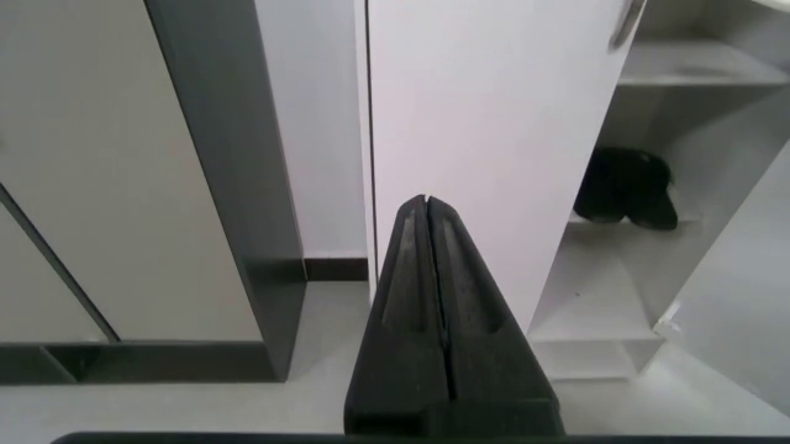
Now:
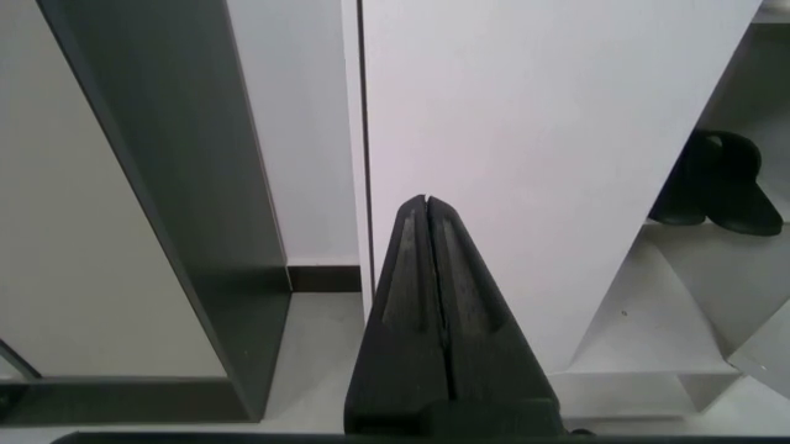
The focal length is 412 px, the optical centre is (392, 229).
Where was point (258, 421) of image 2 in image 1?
[284, 381]
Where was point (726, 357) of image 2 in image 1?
[652, 326]
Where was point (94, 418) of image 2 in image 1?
[153, 378]
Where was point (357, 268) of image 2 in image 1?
[365, 260]
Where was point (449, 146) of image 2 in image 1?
[429, 169]
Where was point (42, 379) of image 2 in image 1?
[121, 341]
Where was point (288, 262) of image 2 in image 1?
[304, 254]
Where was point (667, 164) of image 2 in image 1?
[578, 181]
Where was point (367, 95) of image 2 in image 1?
[375, 138]
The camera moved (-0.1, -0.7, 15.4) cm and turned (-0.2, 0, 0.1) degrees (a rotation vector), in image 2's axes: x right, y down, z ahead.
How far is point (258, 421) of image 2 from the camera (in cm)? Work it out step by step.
Match in image 1: (284, 381)
Lens distortion: small
Corrected for the turn = (284, 381) rotated by (0.2, 0, -0.1) degrees = (284, 380)
Shift in y = 380 - 421 = -41 px
Pixels from centre = 380 - 229 = 151 px
Depth = (focal length * move down - pixels from centre * move ahead) / shift = (412 * (-0.7) - 151 * 15.4) / (-41) = (-288.4 - 2325.4) / (-41) = -2613.8 / (-41) = 63.8 cm
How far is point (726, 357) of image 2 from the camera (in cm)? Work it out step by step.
Match in image 1: (652, 326)
Lens distortion: small
Corrected for the turn = (652, 326) rotated by (0.2, 0, -0.1) degrees = (652, 324)
Shift in x = 652 - 726 = -74 px
Pixels from centre = 652 - 392 = 260 px
Depth = (focal length * move right - pixels from centre * move ahead) / shift = (412 * (-0.1) - 260 * 15.4) / (-74) = (-41.2 - 4004) / (-74) = -4045.2 / (-74) = 54.7 cm
